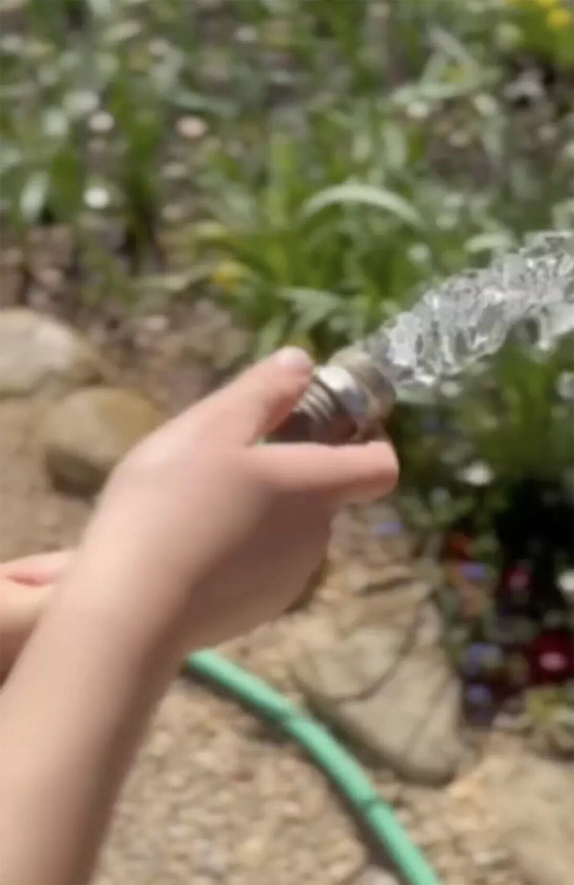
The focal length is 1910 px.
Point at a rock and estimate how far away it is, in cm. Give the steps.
Location: (390, 697)
Edge pixels: (332, 646), (461, 759)
Size in pixels = √((461 - 332)² + (759 - 646)²) = 171 px
Physical size ≈ 17.8 cm
Distance from the camera = focal length · physical size / size in pixels = 1910 · 17.8 / 171 = 198.8 cm
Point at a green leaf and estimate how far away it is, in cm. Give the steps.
Location: (363, 200)
Edge pixels: (311, 196), (417, 211)
Size in pixels = √((417 - 311)² + (211 - 196)²) = 107 px
Physical size ≈ 11.5 cm
Distance from the camera = focal length · physical size / size in pixels = 1910 · 11.5 / 107 = 205.3 cm
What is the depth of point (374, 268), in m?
2.116
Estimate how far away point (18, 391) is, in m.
2.274
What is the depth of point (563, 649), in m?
2.011
